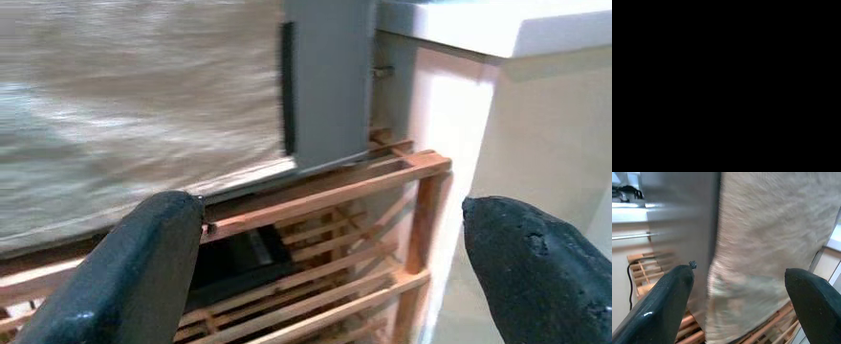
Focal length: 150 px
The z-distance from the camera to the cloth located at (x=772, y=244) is 7.8 in.
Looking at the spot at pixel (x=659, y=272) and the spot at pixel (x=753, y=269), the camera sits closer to the spot at pixel (x=753, y=269).
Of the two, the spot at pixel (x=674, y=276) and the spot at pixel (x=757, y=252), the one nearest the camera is the spot at pixel (x=674, y=276).
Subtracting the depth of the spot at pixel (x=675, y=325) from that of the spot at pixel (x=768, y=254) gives 5.2 in.
